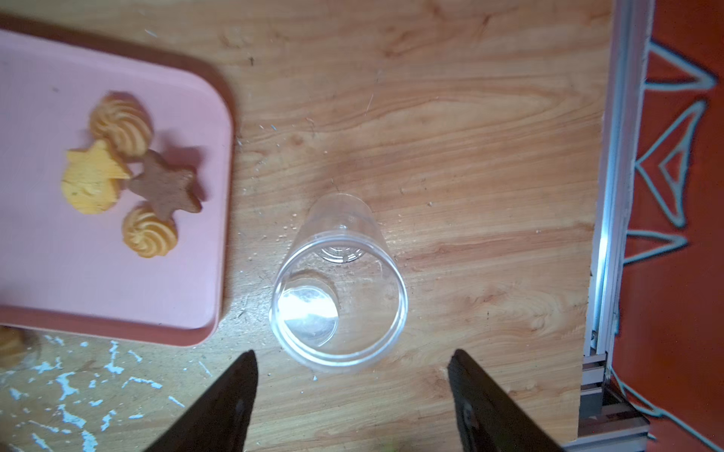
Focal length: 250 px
In the left-right direction, how far is the pink tray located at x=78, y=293 from the fingers? Say it as you would aloud.
Left twenty-five centimetres

distance gripper fingertips→the emptied jar? Say it as you would aloud.
Fourteen centimetres

What's the forward offset of the pink tray from the fingertips along the tool axis? Say it as you would aloud.
Eleven centimetres

